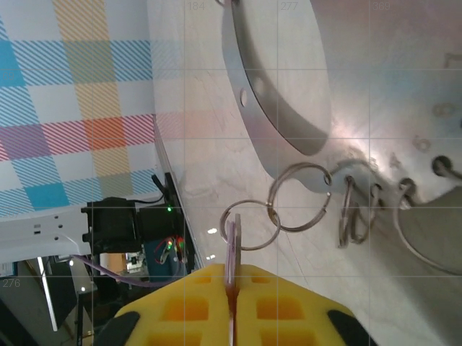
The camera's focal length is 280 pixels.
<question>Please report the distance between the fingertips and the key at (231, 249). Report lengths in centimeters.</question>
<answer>Estimated at 1.7 centimeters.</answer>
